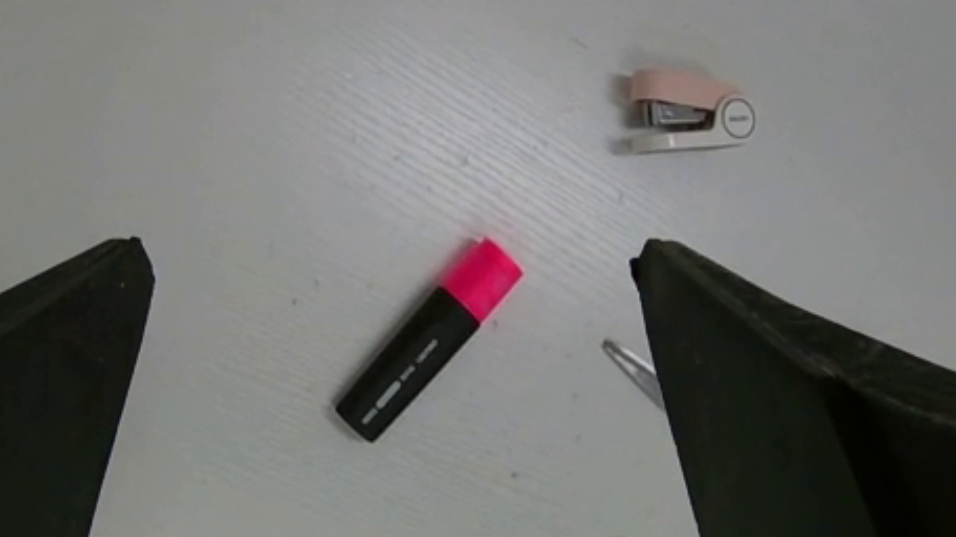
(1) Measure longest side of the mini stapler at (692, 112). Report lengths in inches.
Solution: 2.3 inches.
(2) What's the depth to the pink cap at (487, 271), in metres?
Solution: 0.380 metres.
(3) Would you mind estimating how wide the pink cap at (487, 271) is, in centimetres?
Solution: 2.7 centimetres.
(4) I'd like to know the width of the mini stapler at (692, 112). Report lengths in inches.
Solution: 1.5 inches.
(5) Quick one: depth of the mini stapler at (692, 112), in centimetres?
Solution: 41.5 centimetres.
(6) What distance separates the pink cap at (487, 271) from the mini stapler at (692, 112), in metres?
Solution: 0.136 metres.
